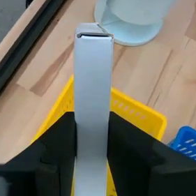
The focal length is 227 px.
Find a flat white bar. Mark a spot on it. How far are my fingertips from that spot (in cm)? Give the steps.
Where the fingertips would meet: pixel (92, 122), depth ≈ 11.0 cm
Flat white bar: pixel (93, 88), depth ≈ 8.8 cm
Forward = object depth − fingertip depth = 8.8 − 11.0 = -2.2 cm
Right of the fingertips ≈ -0.1 cm
Down from the fingertips ≈ -1.7 cm
Distance = √(forward² + right² + down²) = √((-2.2)² + (-0.1)² + (-1.7)²) = 2.8 cm
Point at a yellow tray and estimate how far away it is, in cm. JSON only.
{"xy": [136, 112], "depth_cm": 24.7}
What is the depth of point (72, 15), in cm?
33.7
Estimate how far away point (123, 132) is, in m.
0.082
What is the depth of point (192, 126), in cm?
29.1
